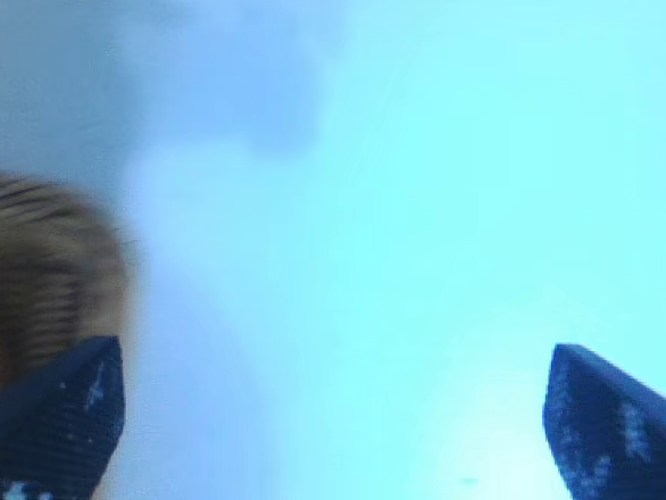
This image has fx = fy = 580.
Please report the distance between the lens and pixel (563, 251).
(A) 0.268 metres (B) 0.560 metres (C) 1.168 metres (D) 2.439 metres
(A)
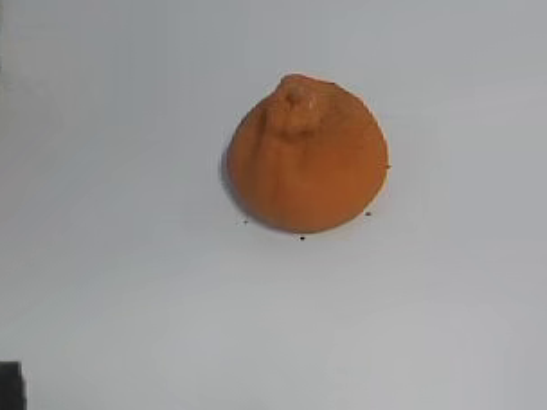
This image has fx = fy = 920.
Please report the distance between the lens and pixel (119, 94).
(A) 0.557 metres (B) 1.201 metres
(A)
